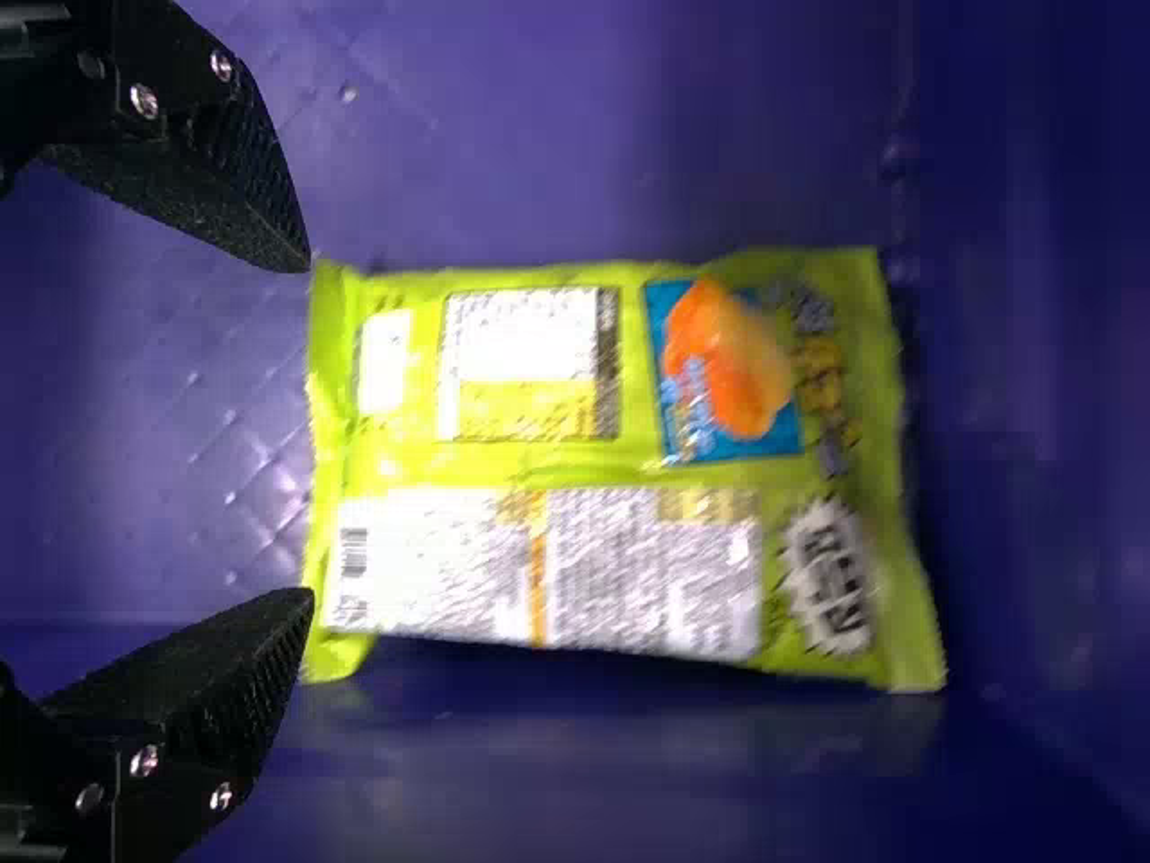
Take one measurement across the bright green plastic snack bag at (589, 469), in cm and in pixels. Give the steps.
Physical size ≈ 22.4 cm
Edge pixels: (317, 469), (899, 469)
Size in pixels = 899 - 317 = 582 px
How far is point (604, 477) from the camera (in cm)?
24.2
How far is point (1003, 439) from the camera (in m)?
0.216
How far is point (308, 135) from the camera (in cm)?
32.2
